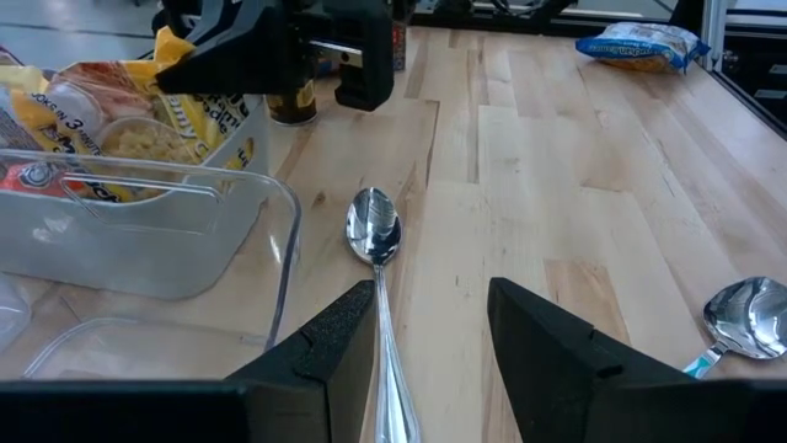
Query: How far forward is the spoon at (744, 314), measured from the fingertips along where the gripper points? Round it.
Result: approximately 4 in
Query: For alignment with the spoon at (744, 314), how should the TCP move sideways and vertically in the tool frame? Round it.
Result: 7 in right and 3 in down
